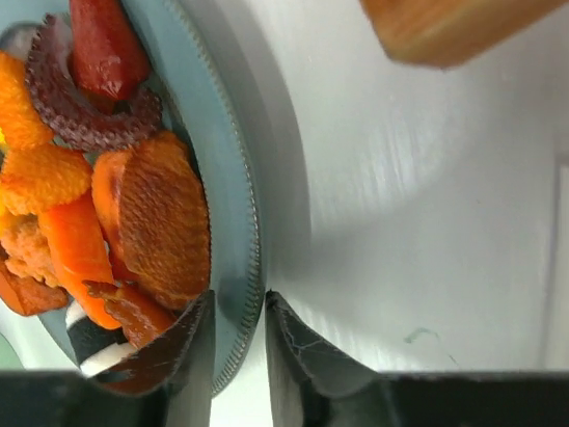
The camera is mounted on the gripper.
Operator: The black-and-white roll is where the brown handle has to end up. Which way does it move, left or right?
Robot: Left.
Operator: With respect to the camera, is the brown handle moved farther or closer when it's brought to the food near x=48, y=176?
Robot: Farther.
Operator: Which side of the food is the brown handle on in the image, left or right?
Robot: Right.
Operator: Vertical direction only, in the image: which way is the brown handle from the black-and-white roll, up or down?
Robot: Up.
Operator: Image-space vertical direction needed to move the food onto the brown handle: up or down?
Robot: Up.
